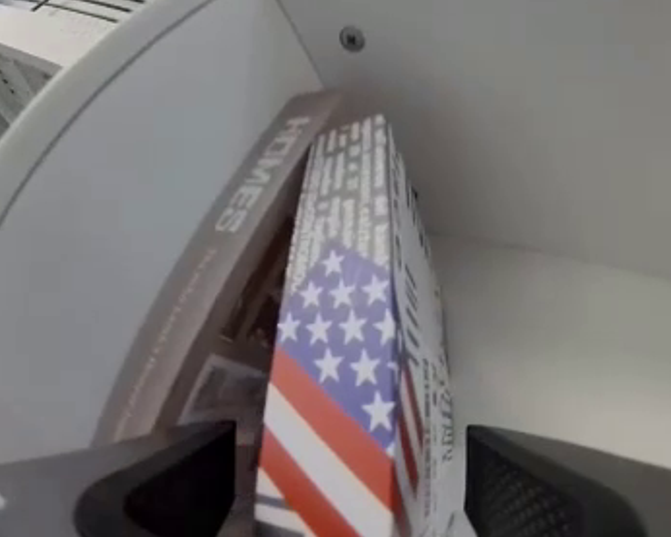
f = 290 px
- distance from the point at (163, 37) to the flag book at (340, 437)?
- ~16.4 centimeters
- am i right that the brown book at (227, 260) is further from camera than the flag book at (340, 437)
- Yes
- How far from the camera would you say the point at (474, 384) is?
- About 20.4 centimeters.
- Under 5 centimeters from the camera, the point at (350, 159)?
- No
